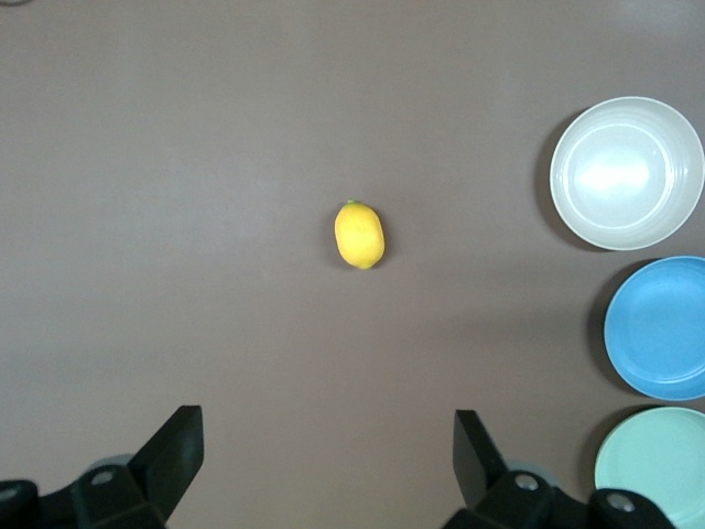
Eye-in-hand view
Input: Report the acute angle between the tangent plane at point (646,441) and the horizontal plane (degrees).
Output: about 1 deg
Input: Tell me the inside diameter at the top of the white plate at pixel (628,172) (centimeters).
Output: about 18.2 cm
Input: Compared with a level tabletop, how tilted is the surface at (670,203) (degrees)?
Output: about 21 deg
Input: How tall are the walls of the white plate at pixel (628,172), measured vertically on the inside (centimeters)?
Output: about 1.3 cm
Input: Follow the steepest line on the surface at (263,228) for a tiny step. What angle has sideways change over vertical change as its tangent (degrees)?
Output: about 90 deg
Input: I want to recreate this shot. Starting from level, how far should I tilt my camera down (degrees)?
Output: about 85 deg
